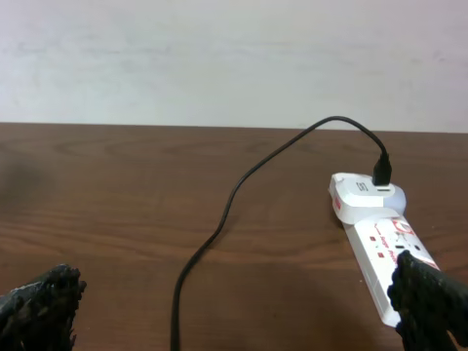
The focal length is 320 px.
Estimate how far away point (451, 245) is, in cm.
34.3
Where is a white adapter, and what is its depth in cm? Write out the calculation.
Location: (369, 205)
Endpoints: (355, 254), (411, 230)
Apparent size = sqrt((411 - 355)^2 + (254 - 230)^2) = 61 px
Real size ≈ 6.5 cm
Depth = focal length * real size / apparent size = 320 * 6.5 / 61 = 34.1 cm
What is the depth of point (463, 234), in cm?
35.9
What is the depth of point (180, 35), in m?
0.539
